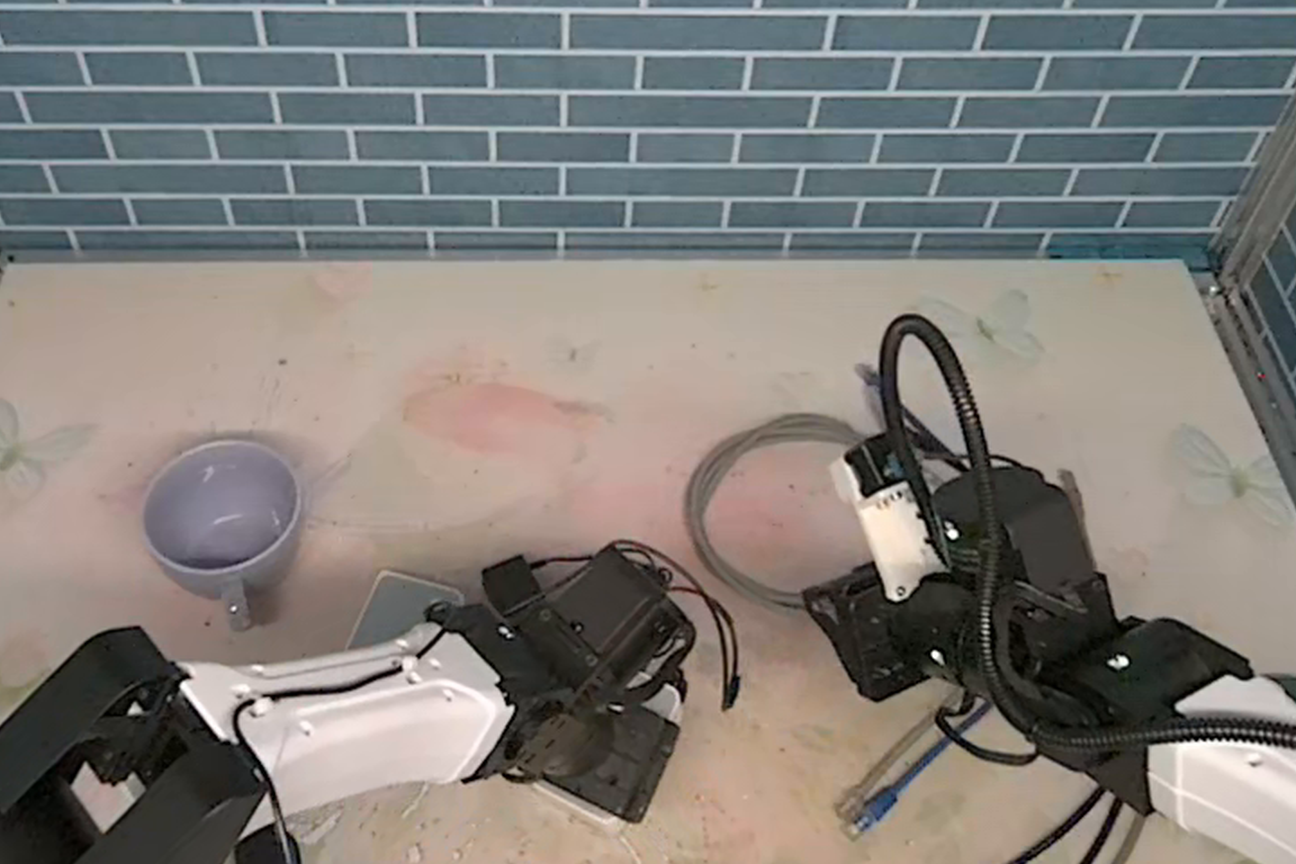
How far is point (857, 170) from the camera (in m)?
1.204
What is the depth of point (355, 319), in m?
1.213
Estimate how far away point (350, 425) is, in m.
1.122
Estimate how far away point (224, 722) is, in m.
0.502
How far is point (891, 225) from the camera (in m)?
1.258
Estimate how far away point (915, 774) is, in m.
0.917
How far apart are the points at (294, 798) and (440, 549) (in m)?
0.517
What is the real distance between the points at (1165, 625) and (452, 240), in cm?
79.0
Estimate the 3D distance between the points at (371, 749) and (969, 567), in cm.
31.4
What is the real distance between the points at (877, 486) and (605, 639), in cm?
18.1
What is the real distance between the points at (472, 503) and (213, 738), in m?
0.593
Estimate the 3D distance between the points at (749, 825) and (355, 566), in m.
0.350
